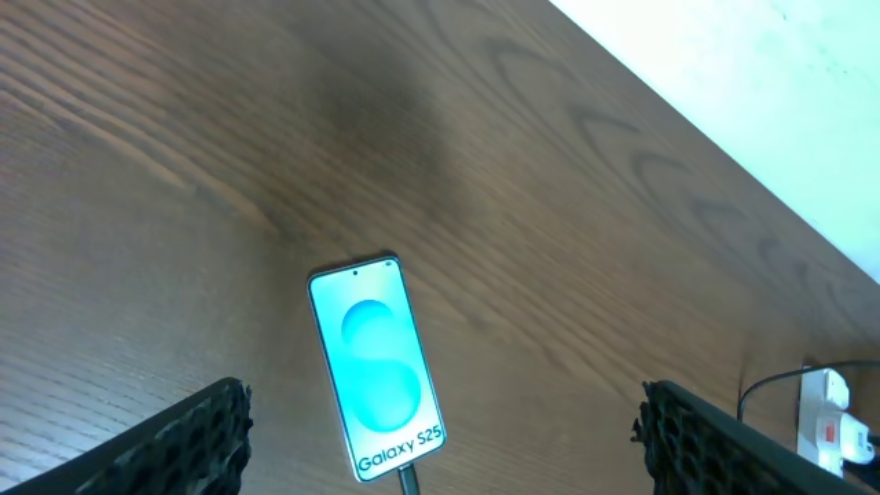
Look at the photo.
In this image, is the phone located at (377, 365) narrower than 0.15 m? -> Yes
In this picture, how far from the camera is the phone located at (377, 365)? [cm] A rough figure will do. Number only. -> 32
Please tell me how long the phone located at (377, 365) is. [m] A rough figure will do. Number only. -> 0.15
